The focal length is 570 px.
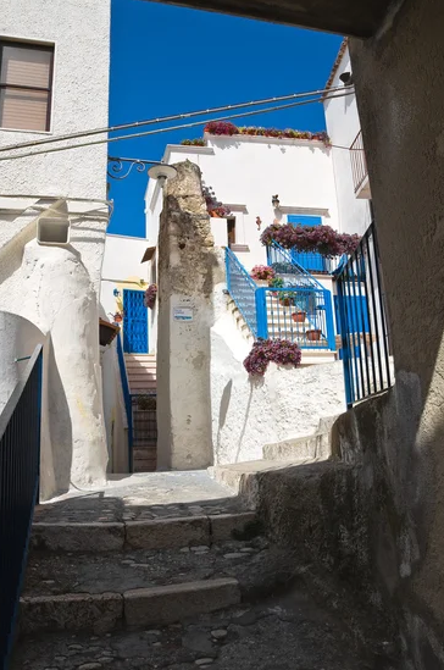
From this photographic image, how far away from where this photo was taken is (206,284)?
10.6 metres

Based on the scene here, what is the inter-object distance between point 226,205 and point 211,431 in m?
10.1

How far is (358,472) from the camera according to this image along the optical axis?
321cm

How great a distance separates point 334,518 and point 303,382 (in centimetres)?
497

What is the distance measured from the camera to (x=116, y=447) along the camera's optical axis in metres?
13.5

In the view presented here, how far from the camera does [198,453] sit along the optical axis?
961 cm

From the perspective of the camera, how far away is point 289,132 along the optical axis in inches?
771

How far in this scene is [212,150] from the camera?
1854 centimetres

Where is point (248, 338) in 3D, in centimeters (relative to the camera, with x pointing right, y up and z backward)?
(45, -6, -975)

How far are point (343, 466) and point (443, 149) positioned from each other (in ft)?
6.16

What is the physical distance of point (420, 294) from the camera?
258cm

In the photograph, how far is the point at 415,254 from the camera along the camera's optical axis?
103 inches

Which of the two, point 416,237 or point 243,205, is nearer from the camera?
point 416,237

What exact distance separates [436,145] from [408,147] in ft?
0.81

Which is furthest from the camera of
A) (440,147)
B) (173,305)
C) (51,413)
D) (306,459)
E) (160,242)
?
(160,242)

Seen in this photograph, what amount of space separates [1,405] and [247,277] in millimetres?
6609

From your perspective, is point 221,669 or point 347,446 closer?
point 221,669

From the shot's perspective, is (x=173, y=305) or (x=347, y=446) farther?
(x=173, y=305)

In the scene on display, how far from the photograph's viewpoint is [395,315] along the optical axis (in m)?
2.81

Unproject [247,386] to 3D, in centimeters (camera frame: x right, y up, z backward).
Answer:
(40, -83, -916)

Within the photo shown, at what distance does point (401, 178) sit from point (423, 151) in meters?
0.21

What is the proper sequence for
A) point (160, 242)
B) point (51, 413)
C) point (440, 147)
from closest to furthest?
1. point (440, 147)
2. point (51, 413)
3. point (160, 242)

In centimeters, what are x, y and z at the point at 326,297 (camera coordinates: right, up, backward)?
(196, 71, -1067)
